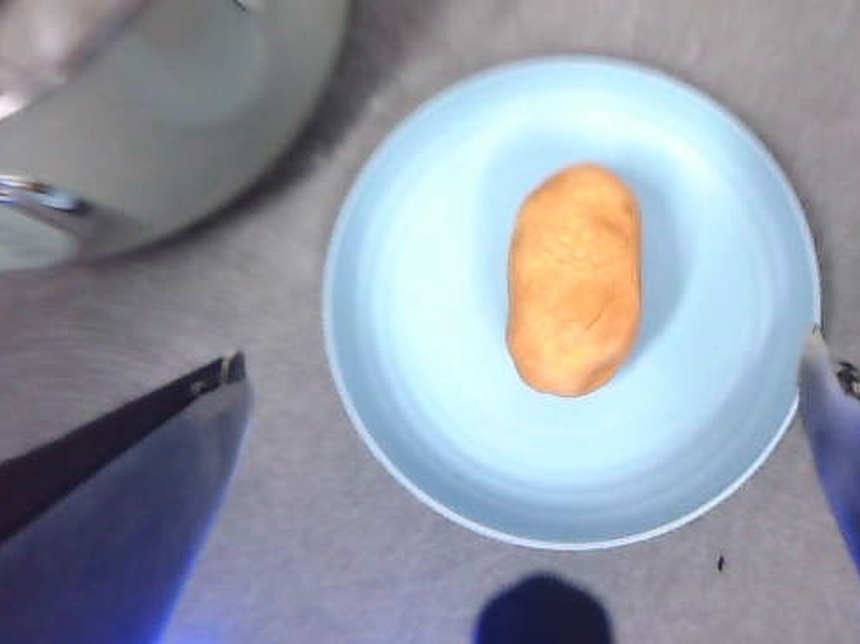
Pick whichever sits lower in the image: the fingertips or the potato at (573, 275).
The fingertips.

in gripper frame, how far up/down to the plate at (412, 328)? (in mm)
93 down

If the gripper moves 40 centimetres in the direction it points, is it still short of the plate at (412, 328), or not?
No.

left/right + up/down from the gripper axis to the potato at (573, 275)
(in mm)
16 to the right; 49 down

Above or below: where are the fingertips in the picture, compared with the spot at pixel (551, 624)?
Above.

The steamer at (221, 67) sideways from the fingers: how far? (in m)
0.110 to the left

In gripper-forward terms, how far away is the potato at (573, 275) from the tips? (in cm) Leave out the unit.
14.3

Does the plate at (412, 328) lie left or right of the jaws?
left

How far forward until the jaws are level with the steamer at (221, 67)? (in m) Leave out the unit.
0.169

